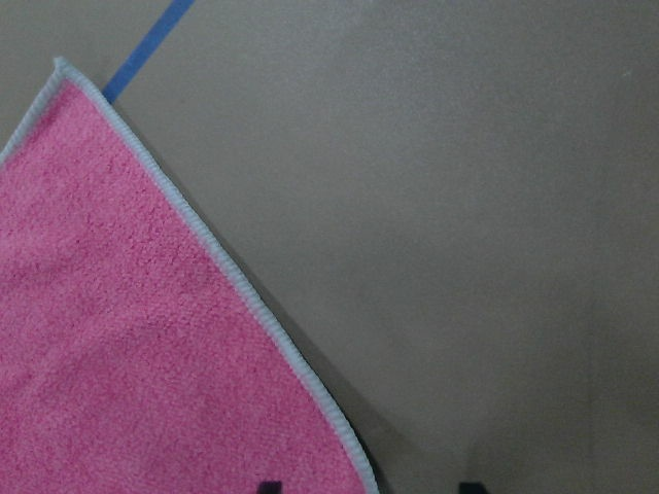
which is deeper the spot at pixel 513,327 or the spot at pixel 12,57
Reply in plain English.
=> Out of the spot at pixel 513,327 and the spot at pixel 12,57, the one further from the camera is the spot at pixel 12,57.
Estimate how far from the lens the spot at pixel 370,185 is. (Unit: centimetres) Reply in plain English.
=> From the lens, the spot at pixel 370,185 is about 17.7 centimetres away.
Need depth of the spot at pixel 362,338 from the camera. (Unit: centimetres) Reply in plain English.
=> The camera sees the spot at pixel 362,338 at a depth of 17.1 centimetres.
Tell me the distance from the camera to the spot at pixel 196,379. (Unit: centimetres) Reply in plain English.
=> The spot at pixel 196,379 lies at roughly 19.0 centimetres from the camera.
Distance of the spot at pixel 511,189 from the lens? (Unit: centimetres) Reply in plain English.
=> The distance from the camera to the spot at pixel 511,189 is 15.9 centimetres.
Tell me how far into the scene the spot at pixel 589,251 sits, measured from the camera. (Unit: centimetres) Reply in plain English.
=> The estimated depth of the spot at pixel 589,251 from the camera is 14.9 centimetres.
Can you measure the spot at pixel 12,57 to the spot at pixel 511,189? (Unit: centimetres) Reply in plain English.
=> The spot at pixel 12,57 and the spot at pixel 511,189 sit about 26.8 centimetres from each other.
